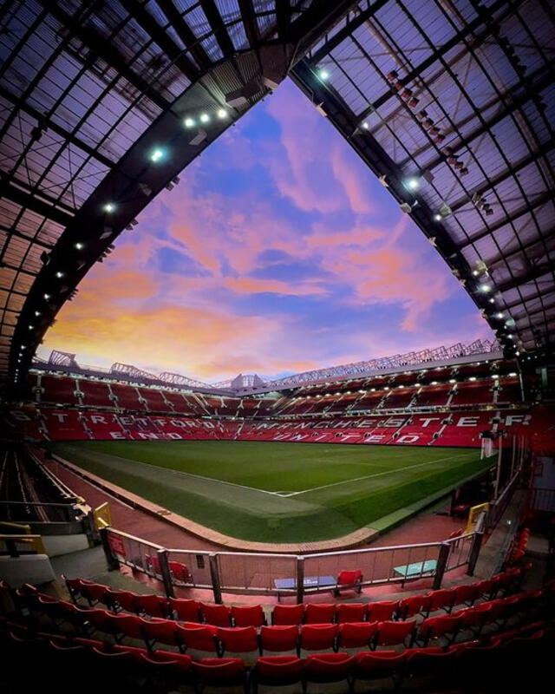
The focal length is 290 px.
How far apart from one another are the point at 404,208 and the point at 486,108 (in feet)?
13.9

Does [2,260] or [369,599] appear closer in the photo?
[369,599]

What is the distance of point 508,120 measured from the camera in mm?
11016

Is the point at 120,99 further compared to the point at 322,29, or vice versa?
the point at 120,99

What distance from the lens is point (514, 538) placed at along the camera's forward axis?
9.70 m

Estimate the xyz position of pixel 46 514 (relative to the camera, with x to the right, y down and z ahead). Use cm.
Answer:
(-960, 697, 1223)

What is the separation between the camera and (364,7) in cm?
952

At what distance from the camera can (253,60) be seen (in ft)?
25.9

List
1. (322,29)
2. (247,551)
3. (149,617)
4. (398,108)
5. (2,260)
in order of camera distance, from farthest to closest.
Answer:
(2,260) → (398,108) → (247,551) → (322,29) → (149,617)

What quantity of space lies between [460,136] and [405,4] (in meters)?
4.86

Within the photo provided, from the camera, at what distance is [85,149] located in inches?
412

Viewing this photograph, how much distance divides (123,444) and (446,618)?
4361 cm

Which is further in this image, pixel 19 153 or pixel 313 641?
pixel 19 153

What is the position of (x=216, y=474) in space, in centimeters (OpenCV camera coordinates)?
(-456, 947, 2192)

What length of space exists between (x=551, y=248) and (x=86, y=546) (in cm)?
2408

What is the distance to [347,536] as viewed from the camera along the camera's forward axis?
10375mm

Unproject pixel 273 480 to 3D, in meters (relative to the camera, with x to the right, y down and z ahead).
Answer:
(-0.26, 8.82, 19.50)

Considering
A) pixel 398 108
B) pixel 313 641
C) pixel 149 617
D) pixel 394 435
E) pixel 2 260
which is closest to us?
pixel 313 641

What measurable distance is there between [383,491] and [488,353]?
37401 millimetres

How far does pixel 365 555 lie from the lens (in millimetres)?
9328

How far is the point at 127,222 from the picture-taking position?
485 inches

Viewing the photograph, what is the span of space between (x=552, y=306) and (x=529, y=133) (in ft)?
45.8

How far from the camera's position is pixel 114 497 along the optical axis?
51.8 ft
